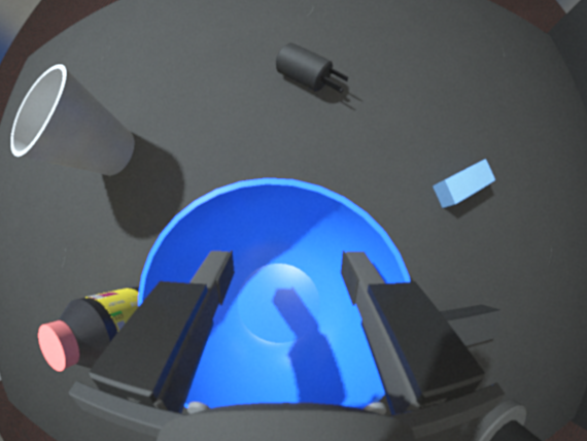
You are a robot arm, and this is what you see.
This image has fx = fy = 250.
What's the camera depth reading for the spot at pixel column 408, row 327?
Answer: 71 mm
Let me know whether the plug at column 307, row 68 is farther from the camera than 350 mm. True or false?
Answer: false
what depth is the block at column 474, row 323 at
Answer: 156 mm
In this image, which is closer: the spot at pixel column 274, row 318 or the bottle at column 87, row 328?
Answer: the bottle at column 87, row 328
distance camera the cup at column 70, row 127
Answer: 119 mm
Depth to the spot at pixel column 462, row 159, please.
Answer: 200 mm
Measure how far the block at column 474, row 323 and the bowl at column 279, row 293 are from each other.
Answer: 165 mm
